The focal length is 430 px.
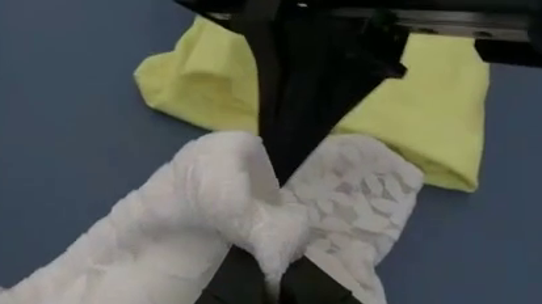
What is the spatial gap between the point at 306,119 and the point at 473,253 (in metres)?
0.183

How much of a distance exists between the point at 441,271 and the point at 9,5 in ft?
1.535

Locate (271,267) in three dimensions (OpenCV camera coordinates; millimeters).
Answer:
(0, 24, 86)

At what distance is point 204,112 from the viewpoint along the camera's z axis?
346 mm

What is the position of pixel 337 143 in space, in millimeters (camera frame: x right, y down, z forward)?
(44, -5, 293)

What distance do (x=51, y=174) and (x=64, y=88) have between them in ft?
0.297

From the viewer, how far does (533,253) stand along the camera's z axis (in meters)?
0.311

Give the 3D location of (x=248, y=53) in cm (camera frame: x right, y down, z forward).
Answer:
(-1.8, -7.7, 34.0)

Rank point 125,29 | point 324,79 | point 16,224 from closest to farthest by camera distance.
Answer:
point 324,79 < point 16,224 < point 125,29

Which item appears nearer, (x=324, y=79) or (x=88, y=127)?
(x=324, y=79)

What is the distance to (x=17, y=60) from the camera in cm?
38.3

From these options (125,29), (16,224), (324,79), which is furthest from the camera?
(125,29)

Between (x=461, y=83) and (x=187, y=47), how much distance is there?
0.223 meters

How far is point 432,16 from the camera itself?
15.9 cm

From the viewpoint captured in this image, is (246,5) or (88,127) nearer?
(246,5)

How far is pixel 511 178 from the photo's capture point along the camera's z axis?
345 mm

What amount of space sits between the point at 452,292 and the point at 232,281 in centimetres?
25.8

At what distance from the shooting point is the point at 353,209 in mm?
276

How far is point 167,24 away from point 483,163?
0.312 metres

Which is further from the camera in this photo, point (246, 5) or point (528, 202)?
point (528, 202)

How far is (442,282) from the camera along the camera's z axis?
0.293 m

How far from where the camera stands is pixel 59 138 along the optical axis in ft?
1.109

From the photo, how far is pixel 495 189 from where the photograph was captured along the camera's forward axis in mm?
340
